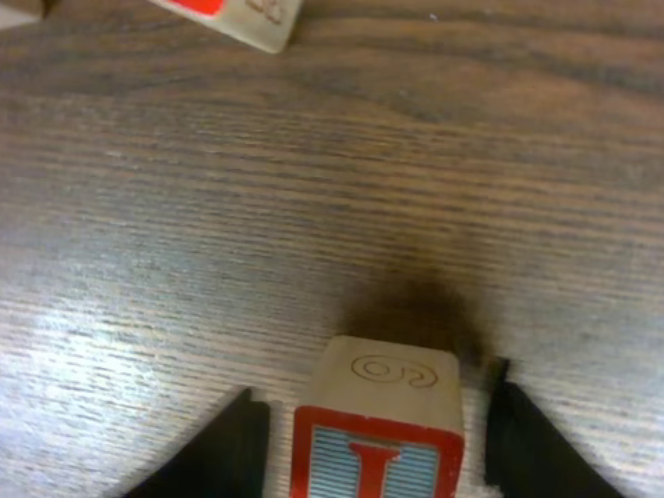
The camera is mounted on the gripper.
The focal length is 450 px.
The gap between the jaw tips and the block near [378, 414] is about 2 cm.
